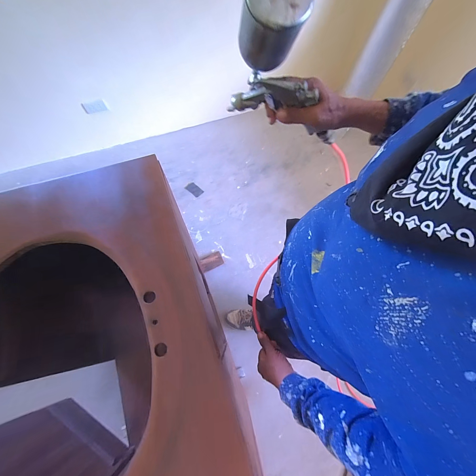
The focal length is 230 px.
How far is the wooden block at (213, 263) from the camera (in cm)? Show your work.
Edges: (200, 266), (222, 256)
Real size ≈ 15.5 cm
Size in the image = sqrt((222 - 200)^2 + (266 - 256)^2) = 24 px
Distance from the camera = focal length * real size / size in the image = 230 * 15.5 / 24 = 148.5 cm
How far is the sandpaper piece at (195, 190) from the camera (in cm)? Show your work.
Edges: (187, 184), (200, 195)
Real size ≈ 12.8 cm
Size in the image = sqrt((200 - 187)^2 + (195 - 184)^2) = 17 px
Distance from the camera = focal length * real size / size in the image = 230 * 12.8 / 17 = 173.2 cm
